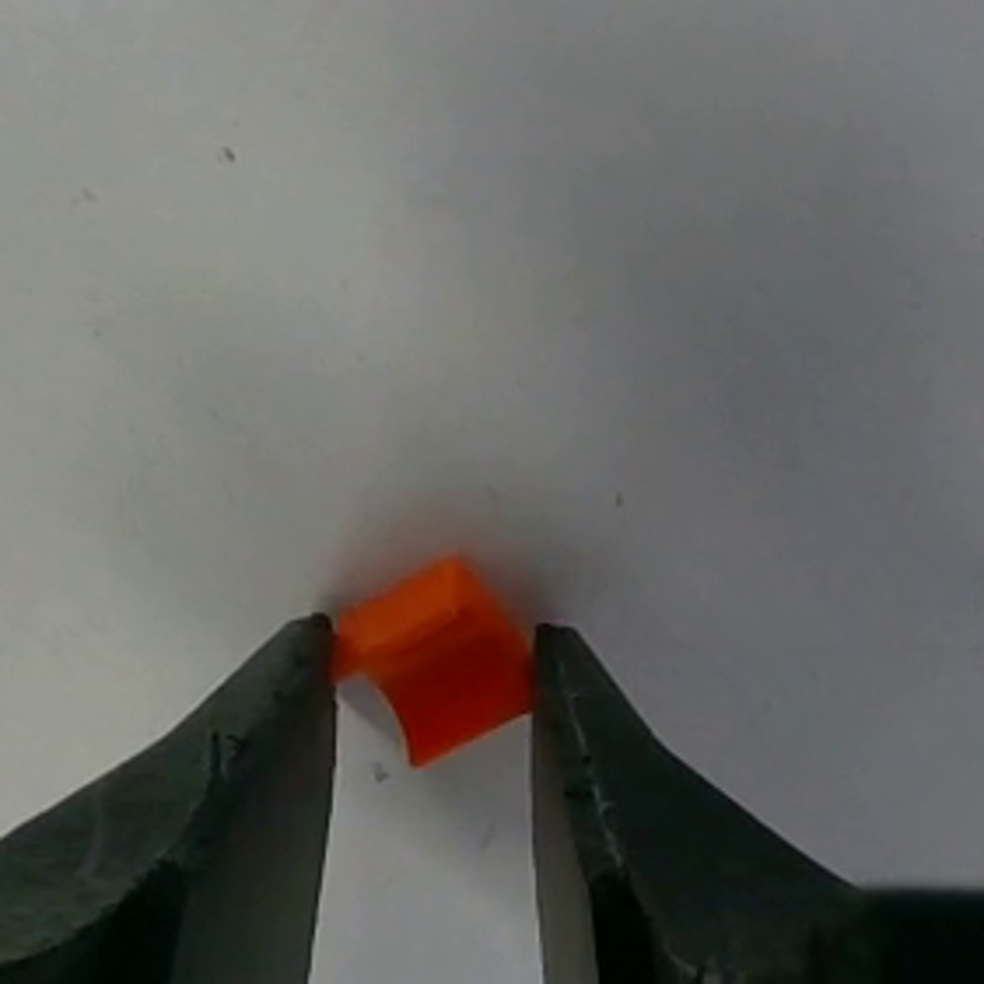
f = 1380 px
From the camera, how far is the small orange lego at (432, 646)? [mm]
about 143 millimeters
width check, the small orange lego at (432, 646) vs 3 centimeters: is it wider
no
